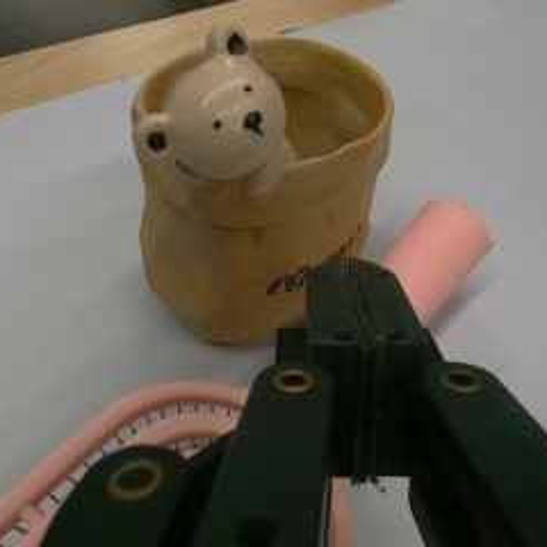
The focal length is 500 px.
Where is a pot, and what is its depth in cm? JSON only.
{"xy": [267, 229], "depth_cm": 13.7}
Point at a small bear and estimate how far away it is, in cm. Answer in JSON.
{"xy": [215, 108], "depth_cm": 10.4}
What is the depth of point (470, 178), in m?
0.25
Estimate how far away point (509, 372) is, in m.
0.18
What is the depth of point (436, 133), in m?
0.28
